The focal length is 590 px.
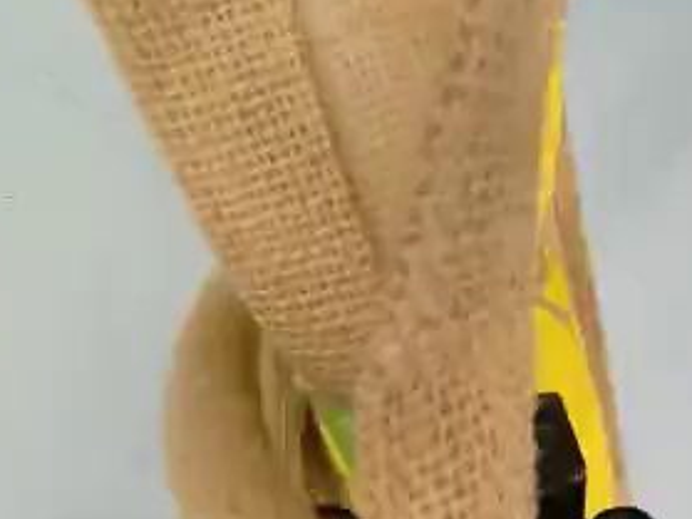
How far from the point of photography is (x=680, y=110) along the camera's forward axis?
28.73 inches

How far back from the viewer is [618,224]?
29.46 inches

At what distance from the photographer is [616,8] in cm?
72.3

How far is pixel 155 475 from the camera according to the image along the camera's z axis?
814 millimetres

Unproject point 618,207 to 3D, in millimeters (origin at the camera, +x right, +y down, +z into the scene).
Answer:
(365, -71, 746)

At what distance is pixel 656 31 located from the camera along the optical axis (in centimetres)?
72.3

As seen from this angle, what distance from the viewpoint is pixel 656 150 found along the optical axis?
0.736 meters

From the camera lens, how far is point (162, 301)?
788 mm

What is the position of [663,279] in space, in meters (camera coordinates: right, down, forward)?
(0.436, 0.027, 0.752)

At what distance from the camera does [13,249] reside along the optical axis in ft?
2.597

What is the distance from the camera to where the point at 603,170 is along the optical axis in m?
0.743
